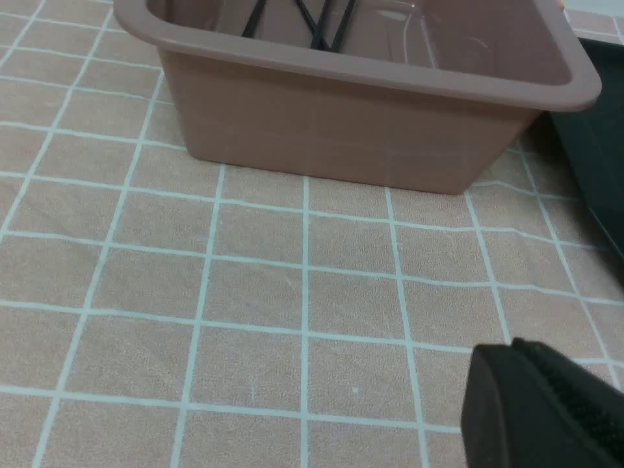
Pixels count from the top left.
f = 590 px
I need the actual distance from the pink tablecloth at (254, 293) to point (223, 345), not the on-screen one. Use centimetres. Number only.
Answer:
3.2
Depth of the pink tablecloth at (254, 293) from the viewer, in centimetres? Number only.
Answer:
26.8
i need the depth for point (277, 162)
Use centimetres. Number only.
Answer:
32.0
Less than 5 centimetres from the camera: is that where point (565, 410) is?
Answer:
no
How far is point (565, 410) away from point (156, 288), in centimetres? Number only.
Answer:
19.8
